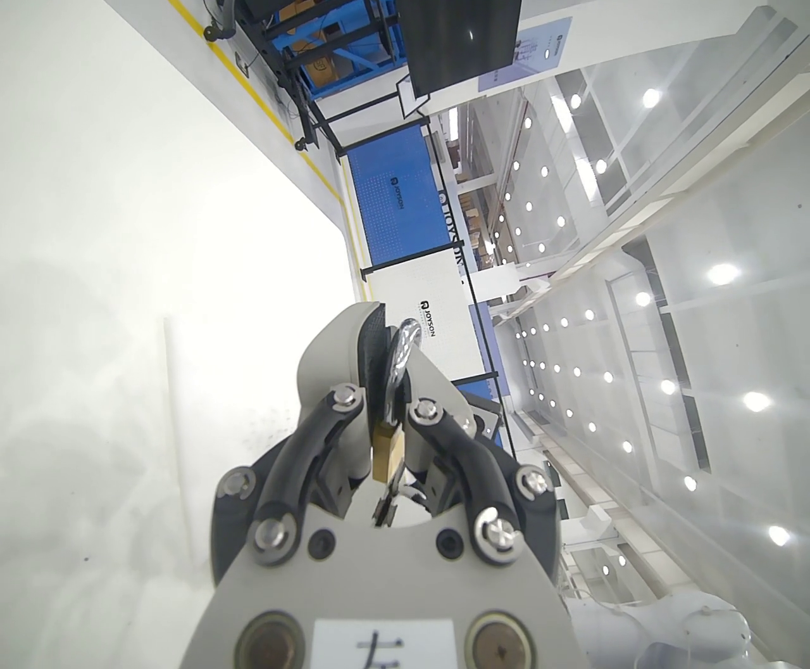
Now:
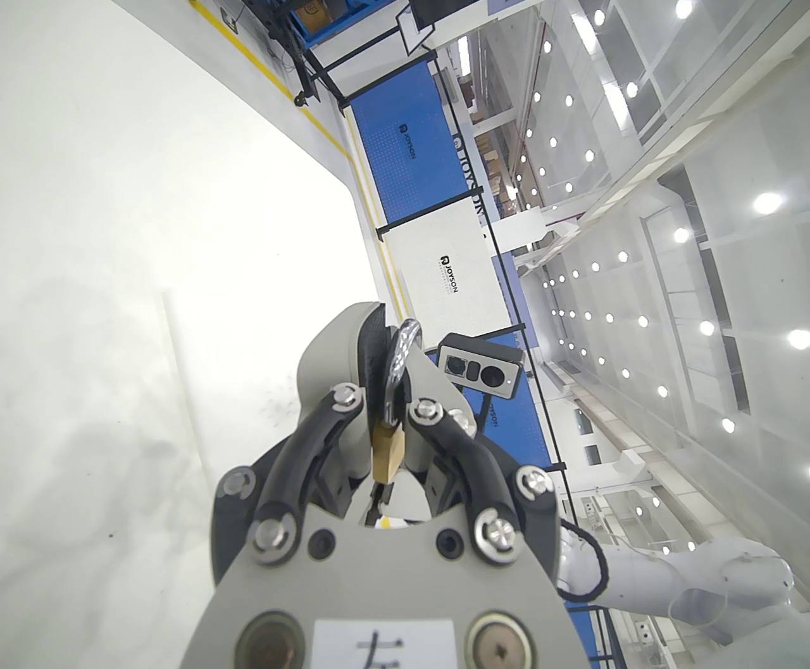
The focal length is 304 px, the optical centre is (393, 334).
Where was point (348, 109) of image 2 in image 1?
[344, 158]
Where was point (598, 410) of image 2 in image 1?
[566, 462]
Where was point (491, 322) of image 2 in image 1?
[465, 368]
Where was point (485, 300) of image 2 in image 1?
[461, 346]
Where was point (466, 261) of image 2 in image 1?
[445, 307]
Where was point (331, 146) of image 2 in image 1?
[325, 189]
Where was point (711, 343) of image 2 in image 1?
[672, 402]
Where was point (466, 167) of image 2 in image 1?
[449, 220]
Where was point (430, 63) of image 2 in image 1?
[423, 127]
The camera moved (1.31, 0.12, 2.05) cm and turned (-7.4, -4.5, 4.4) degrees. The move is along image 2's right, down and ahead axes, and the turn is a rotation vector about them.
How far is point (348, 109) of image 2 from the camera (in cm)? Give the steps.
Match in image 1: (344, 158)
Lens distortion: small
With the camera's turn undone = (344, 158) rotated by (7.4, 4.5, -4.4) degrees = (349, 107)
Shift in y = 107 - 109 = -2 px, too small to triangulate
Depth by eye ~ 314.7 cm
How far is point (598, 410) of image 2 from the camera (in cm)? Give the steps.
Match in image 1: (566, 462)
Lens distortion: small
With the camera's turn undone = (566, 462) rotated by (7.4, 4.5, -4.4) degrees = (599, 409)
Shift in x = 599 - 598 = 1 px, too small to triangulate
Depth by eye ~ 584.2 cm
